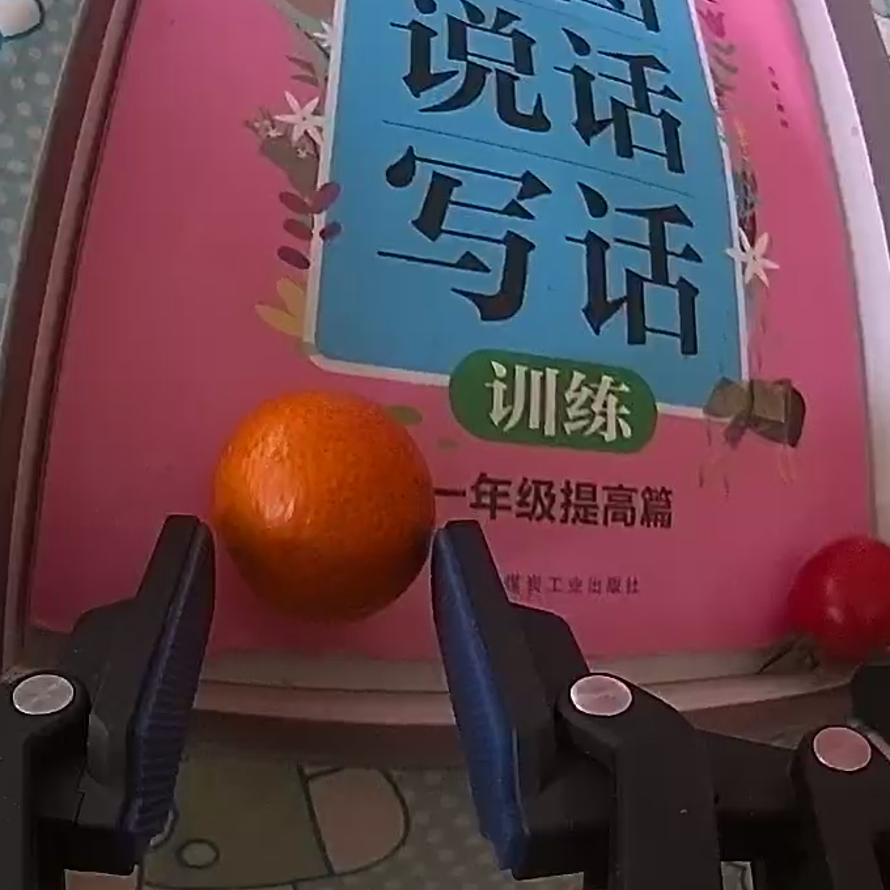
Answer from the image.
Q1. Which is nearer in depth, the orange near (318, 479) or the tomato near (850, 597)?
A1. orange

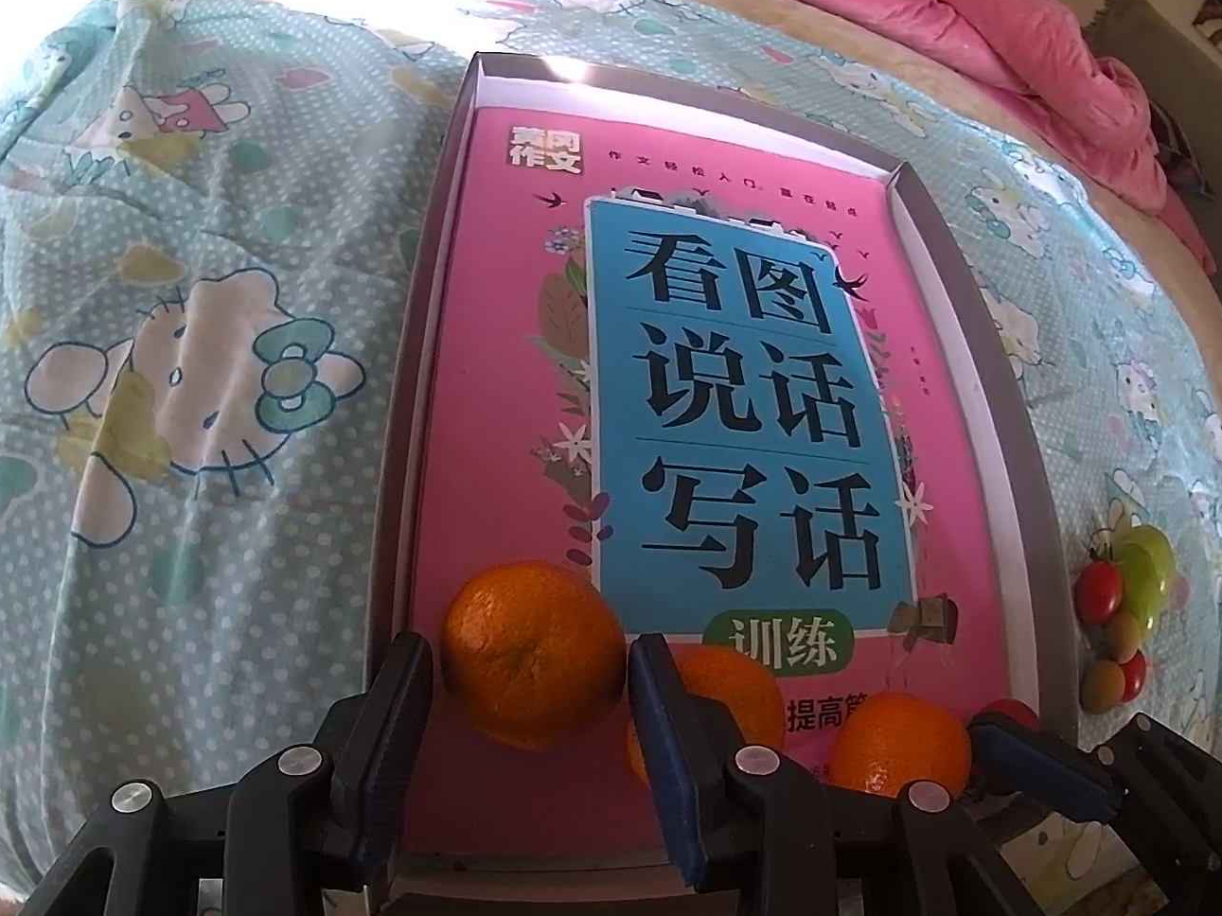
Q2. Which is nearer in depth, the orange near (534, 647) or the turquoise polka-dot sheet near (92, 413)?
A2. orange

